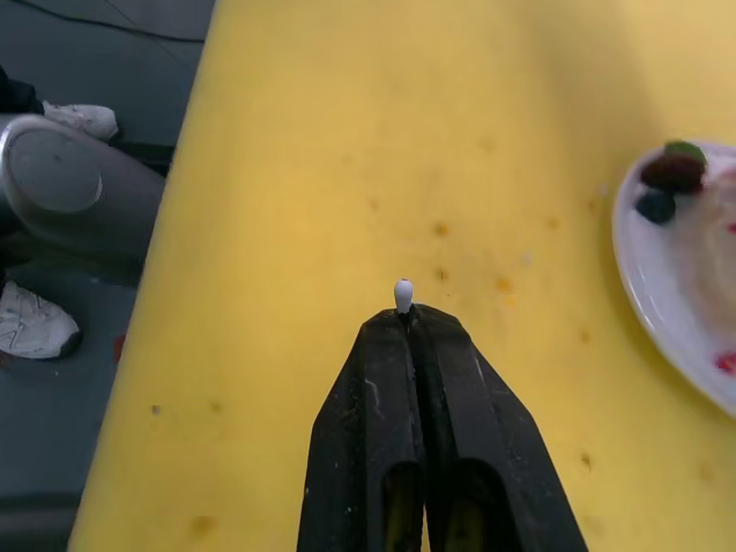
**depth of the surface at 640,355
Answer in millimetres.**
The depth is 166 millimetres.

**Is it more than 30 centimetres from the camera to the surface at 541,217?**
No.

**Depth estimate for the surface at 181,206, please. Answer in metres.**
Around 0.146 metres.

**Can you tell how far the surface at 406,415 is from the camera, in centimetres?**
It's roughly 6.5 centimetres from the lens.

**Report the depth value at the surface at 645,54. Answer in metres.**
Close to 0.222 metres.

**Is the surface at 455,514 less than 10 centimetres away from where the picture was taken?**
Yes.

